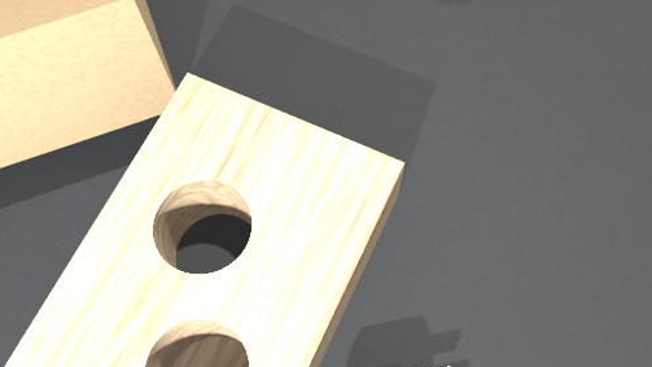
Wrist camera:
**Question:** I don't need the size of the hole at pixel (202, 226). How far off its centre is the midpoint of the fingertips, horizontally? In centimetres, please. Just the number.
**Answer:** 8.8

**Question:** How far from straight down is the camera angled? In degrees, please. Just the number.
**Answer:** 23

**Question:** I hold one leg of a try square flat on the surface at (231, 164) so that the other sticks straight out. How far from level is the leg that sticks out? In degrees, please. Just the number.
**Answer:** 90

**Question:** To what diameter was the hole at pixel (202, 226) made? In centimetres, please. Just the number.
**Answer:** 3.9

